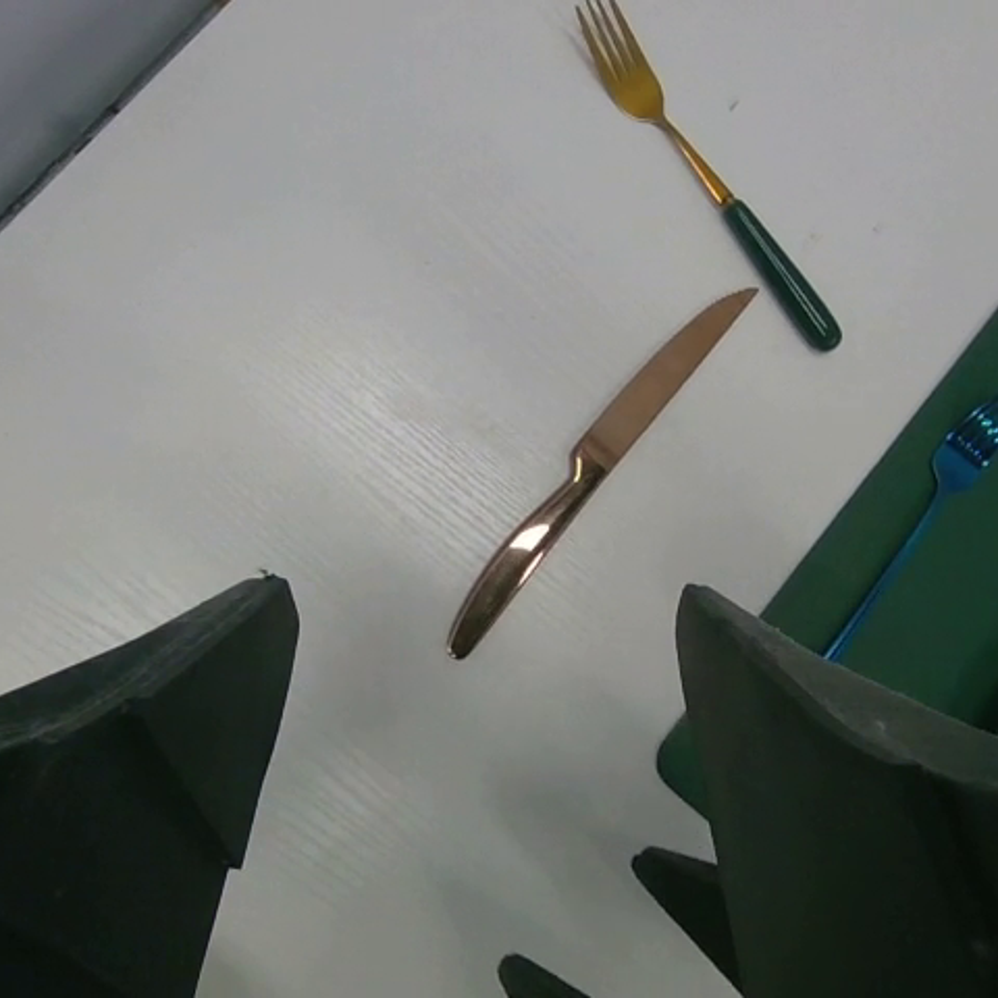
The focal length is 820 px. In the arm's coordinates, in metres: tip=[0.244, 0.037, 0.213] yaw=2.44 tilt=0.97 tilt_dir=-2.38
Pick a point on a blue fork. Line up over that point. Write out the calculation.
Blue fork: pixel (986, 431)
Spot straight below the gripper: (427, 576)
Gap right in the image: about 0.262 m
Gap up in the image: about 0.070 m
Image right, in the arm's axes = (cos(yaw), sin(yaw)) = (cos(2.44), sin(2.44)) = (-0.764, 0.645)
Image up, in the arm's axes = (-sin(yaw), cos(yaw)) = (-0.645, -0.764)
Move = gap right * image right + gap up * image up = 0.262 * (-0.764, 0.645) + 0.070 * (-0.645, -0.764) = (-0.245, 0.116) m
New position = tip + move = (0.244, 0.037) + (-0.245, 0.116) = (-0.001, 0.153) m
Distance to move = sqrt((-0.245)^2 + 0.116^2) = 0.271 m
Lined up before the move (within 0.02 m)? 0.271 >= 0.02, so no
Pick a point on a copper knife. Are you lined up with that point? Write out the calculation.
Copper knife: pixel (662, 375)
Spot straight below the gripper: (427, 576)
Gap right in the image: about 0.104 m
Gap up in the image: about 0.091 m
Image right, in the arm's axes = (cos(yaw), sin(yaw)) = (cos(2.44), sin(2.44)) = (-0.764, 0.645)
Image up, in the arm's axes = (-sin(yaw), cos(yaw)) = (-0.645, -0.764)
Move = gap right * image right + gap up * image up = 0.104 * (-0.764, 0.645) + 0.091 * (-0.645, -0.764) = (-0.138, -0.002) m
New position = tip + move = (0.244, 0.037) + (-0.138, -0.002) = (0.106, 0.035) m
Distance to move = sqrt((-0.138)^2 + (-0.002)^2) = 0.138 m
Lined up (within 0.02 m)? 0.138 >= 0.02, so no
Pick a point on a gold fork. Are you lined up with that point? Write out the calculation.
Gold fork: pixel (626, 73)
Spot straight below the gripper: (427, 576)
Gap right in the image: about 0.087 m
Gap up in the image: about 0.229 m
Image right, in the arm's axes = (cos(yaw), sin(yaw)) = (cos(2.44), sin(2.44)) = (-0.764, 0.645)
Image up, in the arm's axes = (-sin(yaw), cos(yaw)) = (-0.645, -0.764)
Move = gap right * image right + gap up * image up = 0.087 * (-0.764, 0.645) + 0.229 * (-0.645, -0.764) = (-0.214, -0.119) m
New position = tip + move = (0.244, 0.037) + (-0.214, -0.119) = (0.030, -0.082) m
Distance to move = sqrt((-0.214)^2 + (-0.119)^2) = 0.245 m
Lined up (within 0.02 m)? 0.245 >= 0.02, so no
